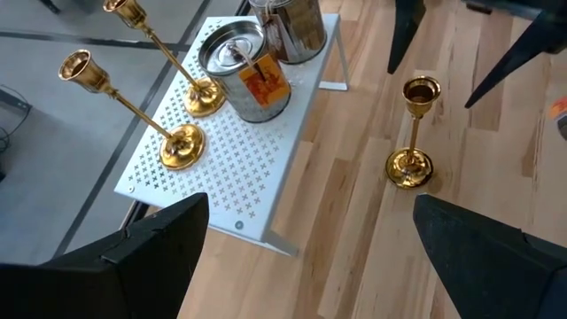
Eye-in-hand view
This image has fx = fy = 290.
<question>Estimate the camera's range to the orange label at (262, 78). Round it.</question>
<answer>Maybe 28 centimetres.</answer>
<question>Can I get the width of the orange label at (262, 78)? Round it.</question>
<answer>I'd estimate 4 centimetres.</answer>
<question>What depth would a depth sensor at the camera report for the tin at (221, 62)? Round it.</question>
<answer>Estimated at 29 centimetres.</answer>
